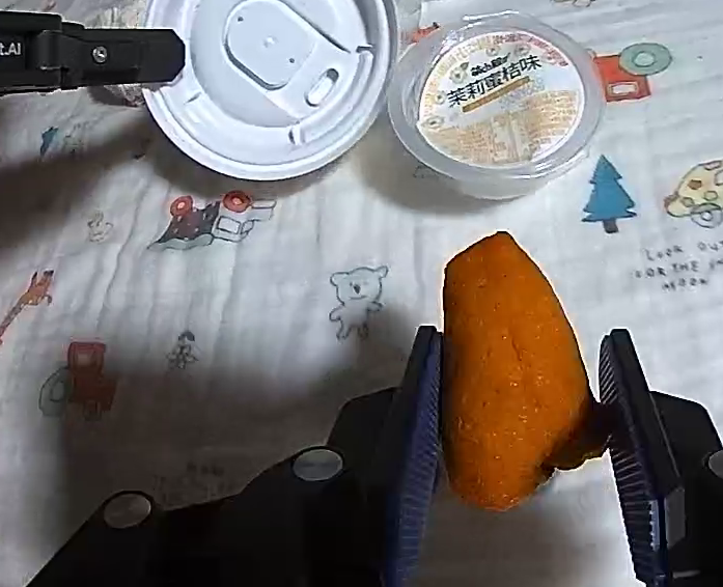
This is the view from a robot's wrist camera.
Input: Check whether the distance from the camera to the spot at 494,478 is below 7 cm.
Output: no
Input: Depth estimate for the spot at 365,91, please. Answer in a sentence.
Output: I'd estimate 21.2 cm.
Input: How far away does the jelly cup at 496,106 sit from the point where this was shot? Tell me briefly.
Output: 19.3 cm.
Input: What distance is the orange peel at 507,364 from the camera at? Tell me briefly.
Output: Estimated at 11.6 cm.
